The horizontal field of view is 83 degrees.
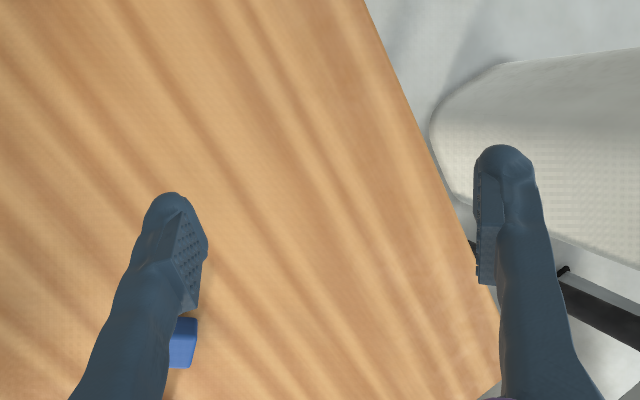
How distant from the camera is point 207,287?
40.5 cm

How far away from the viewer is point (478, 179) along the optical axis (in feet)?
0.37

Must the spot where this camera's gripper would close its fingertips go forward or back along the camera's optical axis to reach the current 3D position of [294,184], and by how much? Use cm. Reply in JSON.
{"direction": "forward", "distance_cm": 26.9}

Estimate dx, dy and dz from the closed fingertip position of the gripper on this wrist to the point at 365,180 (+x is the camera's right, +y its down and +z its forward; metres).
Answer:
(0.051, -0.024, 0.295)

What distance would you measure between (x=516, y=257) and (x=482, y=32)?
4.524 feet

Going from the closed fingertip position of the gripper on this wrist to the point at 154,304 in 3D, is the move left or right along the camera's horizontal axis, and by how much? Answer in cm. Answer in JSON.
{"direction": "left", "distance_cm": 4.8}

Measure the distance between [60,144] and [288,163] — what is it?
212 millimetres

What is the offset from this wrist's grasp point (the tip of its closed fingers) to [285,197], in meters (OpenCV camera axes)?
(-0.042, -0.004, 0.270)

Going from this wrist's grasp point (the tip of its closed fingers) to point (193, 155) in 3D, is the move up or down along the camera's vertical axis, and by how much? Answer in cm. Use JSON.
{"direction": "up", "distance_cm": 4.6}

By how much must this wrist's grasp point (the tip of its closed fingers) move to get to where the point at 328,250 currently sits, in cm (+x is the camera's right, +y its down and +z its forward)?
(0.7, 6.1, 30.4)

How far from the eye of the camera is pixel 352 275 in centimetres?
45.9

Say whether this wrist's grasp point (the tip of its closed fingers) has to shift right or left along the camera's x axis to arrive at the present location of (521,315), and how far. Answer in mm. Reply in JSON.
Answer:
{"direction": "right", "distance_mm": 35}

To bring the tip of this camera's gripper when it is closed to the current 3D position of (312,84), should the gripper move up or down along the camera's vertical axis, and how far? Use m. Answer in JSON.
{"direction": "up", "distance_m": 0.123}

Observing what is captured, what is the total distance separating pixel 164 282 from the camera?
10.6cm

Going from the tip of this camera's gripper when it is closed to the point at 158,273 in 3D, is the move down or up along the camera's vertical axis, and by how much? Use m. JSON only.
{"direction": "down", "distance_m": 0.021}

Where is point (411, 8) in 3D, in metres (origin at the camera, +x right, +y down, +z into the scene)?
(0.286, -0.598, 1.131)

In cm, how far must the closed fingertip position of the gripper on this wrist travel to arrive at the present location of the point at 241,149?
26.2

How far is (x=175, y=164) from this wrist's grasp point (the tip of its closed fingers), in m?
0.27

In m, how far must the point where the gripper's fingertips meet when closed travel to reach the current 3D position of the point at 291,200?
0.28

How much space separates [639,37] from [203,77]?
6.027ft
